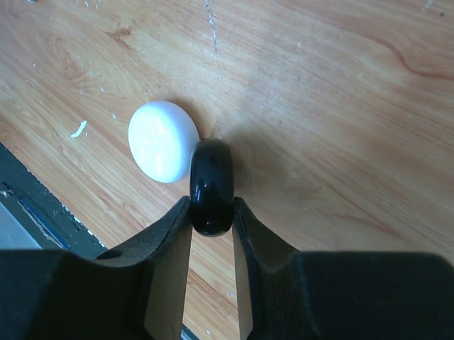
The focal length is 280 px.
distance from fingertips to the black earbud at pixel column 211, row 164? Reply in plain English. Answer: That's about 34mm.
